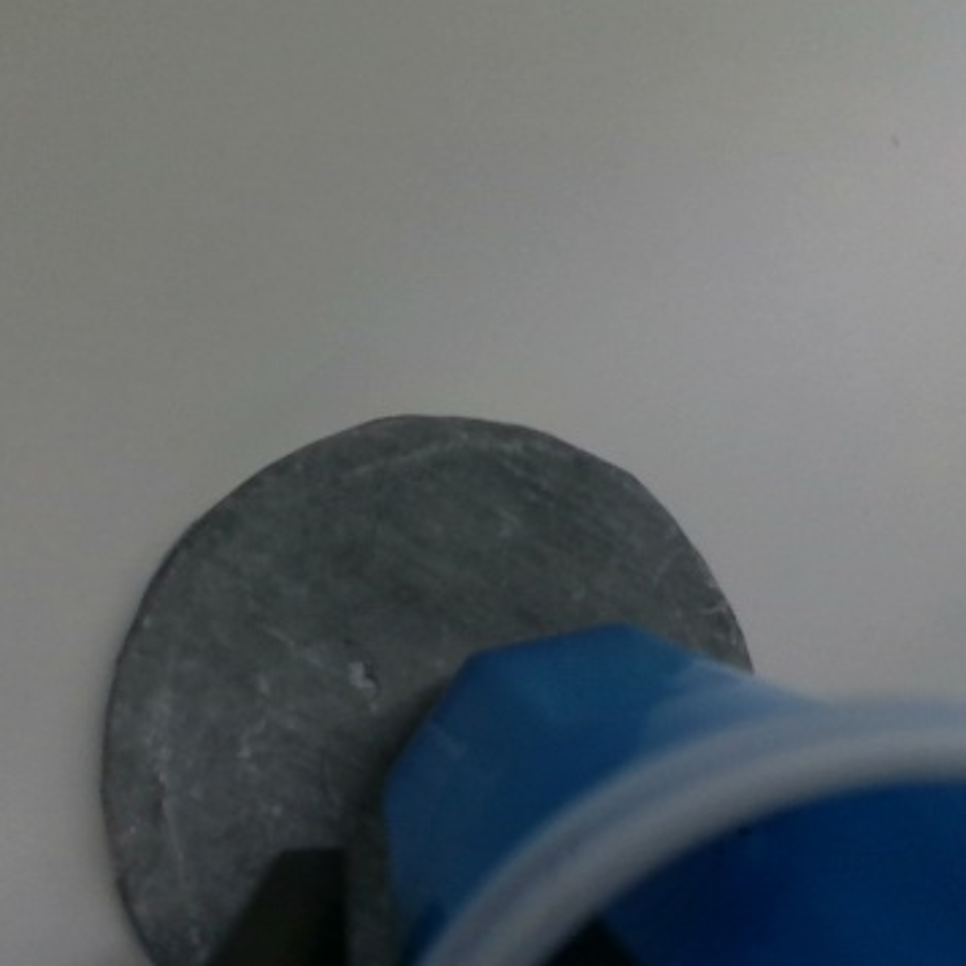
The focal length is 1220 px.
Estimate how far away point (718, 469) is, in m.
0.186
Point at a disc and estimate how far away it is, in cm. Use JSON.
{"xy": [342, 615], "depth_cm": 17.5}
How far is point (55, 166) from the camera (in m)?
0.163
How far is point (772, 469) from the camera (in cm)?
18.7
